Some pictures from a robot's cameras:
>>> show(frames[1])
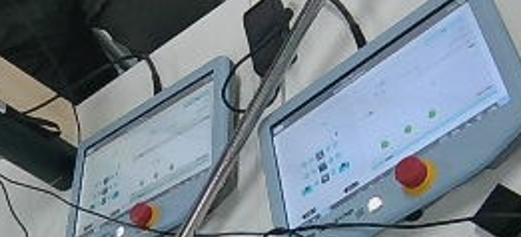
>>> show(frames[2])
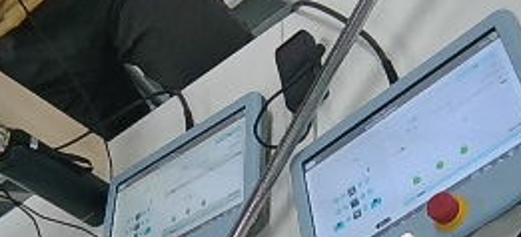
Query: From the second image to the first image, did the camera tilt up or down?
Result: Down.
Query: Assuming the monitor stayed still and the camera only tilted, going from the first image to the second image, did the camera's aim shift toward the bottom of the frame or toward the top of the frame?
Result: Toward the top of the frame.
